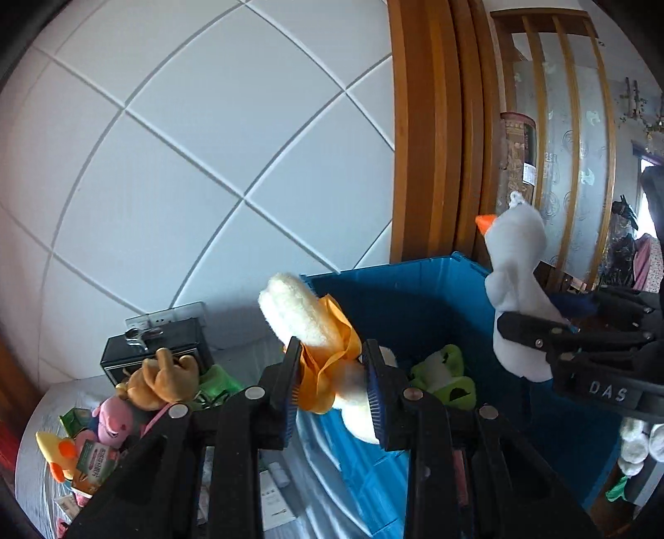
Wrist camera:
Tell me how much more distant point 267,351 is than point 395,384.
About 726 mm.

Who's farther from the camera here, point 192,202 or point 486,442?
I think point 192,202.

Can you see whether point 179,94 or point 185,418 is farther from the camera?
That would be point 179,94.

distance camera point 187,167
Estimated at 571 mm.

